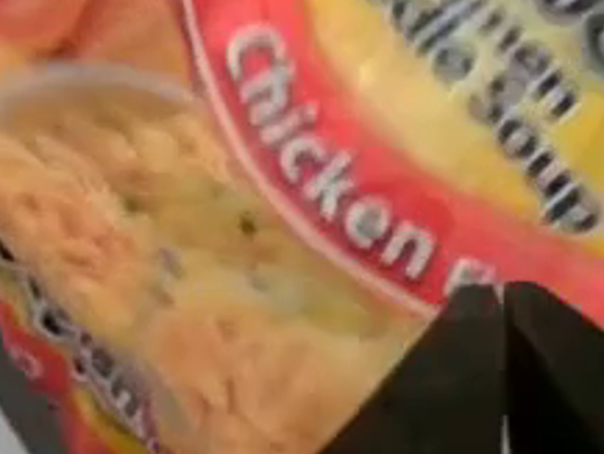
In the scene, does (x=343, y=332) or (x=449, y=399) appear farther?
(x=343, y=332)

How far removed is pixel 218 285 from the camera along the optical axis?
0.132 meters

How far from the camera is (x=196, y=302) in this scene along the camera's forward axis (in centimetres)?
13.1

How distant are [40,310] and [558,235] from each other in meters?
0.077

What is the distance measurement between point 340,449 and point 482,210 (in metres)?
0.072

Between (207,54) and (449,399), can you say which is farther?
(207,54)

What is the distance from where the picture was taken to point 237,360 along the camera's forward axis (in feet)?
0.421

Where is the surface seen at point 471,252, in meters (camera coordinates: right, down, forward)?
(0.025, 0.004, 0.130)

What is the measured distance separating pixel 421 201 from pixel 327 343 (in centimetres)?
2.4

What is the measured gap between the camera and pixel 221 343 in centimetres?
12.9

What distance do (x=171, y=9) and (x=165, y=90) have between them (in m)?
0.013

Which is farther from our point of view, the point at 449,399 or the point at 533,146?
the point at 533,146

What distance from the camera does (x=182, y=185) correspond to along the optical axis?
13.5cm

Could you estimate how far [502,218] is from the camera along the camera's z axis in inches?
5.16

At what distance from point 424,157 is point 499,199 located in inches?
0.50

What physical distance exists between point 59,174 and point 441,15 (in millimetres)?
62

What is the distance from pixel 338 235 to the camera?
0.432 feet

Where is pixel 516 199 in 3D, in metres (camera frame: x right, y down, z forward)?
(0.032, -0.004, 0.131)

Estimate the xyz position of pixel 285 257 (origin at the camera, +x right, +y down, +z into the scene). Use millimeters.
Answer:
(-2, 4, 132)

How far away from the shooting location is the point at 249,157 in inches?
5.28

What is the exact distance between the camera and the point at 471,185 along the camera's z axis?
0.132m
